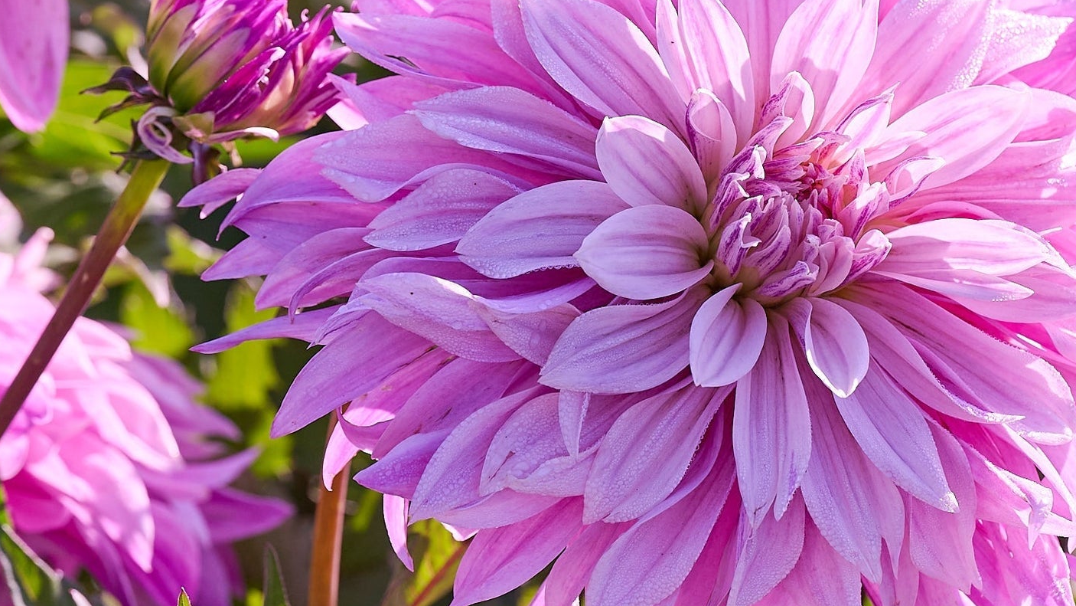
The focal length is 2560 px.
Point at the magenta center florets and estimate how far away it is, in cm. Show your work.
Position in the image: (794, 214)
Endpoints: (717, 284), (862, 152)
Size in pixels = √((862 − 717)² + (284 − 152)²) = 196 px
Actual size ≈ 3.0 cm
Distance = focal length × actual size ÷ size in pixels = 2560 × 3.0 ÷ 196 = 39.2 cm
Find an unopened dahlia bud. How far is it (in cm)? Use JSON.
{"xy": [232, 48], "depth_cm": 38.4}
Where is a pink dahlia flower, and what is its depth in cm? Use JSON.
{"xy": [735, 273], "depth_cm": 39.9}
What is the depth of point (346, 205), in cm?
38.1
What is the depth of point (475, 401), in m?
0.372
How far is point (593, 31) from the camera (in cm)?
37.7
